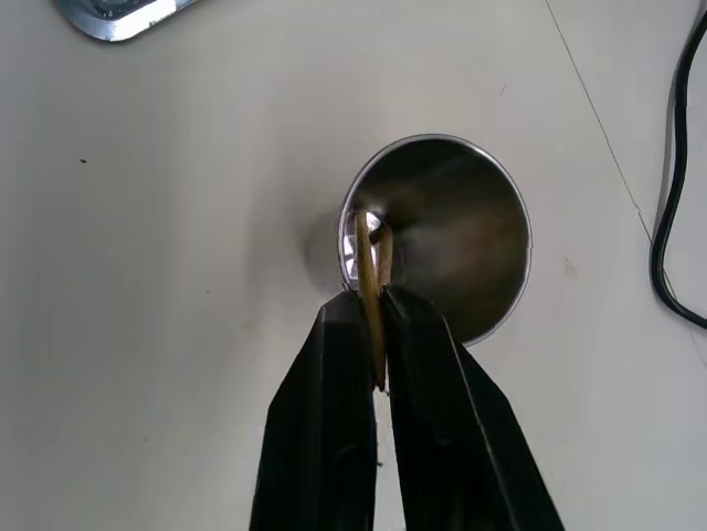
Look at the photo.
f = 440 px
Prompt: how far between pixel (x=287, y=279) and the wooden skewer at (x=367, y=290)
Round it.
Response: 10 cm

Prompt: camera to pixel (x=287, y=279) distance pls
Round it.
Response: 19 cm

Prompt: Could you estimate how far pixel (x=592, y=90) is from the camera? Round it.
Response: 28 cm

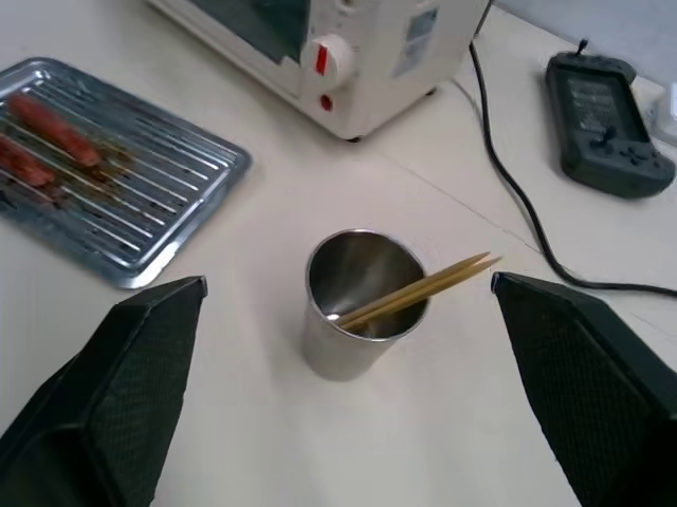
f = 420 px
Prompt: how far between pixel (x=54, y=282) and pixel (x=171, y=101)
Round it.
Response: 21 cm

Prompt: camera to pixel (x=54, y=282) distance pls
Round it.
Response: 28 cm

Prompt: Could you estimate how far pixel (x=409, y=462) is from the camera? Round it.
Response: 25 cm

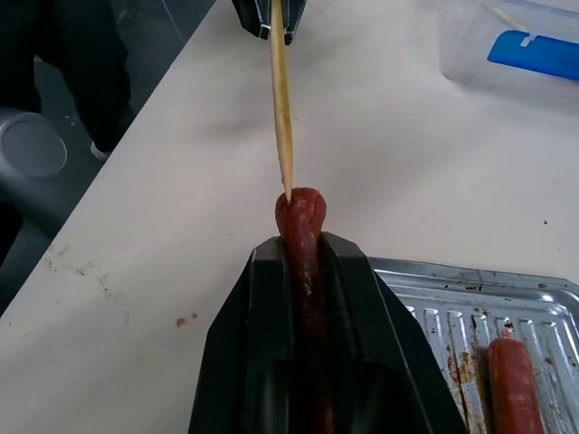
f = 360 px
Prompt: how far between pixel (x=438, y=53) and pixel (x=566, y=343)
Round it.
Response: 24 cm

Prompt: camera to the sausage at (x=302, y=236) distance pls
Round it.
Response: 9 cm

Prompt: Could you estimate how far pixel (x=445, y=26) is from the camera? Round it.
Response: 32 cm

